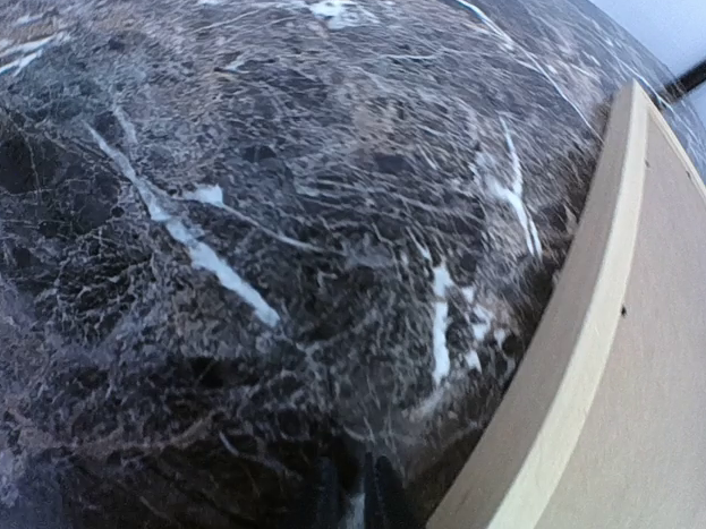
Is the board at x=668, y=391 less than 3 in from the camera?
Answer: No.
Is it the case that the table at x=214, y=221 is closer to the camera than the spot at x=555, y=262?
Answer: Yes.
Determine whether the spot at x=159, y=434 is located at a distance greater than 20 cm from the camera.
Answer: No.
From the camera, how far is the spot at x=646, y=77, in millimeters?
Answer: 344 mm.
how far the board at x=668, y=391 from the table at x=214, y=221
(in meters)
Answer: 0.214 m.
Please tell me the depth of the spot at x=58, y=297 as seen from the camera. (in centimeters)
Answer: 8.2 cm.
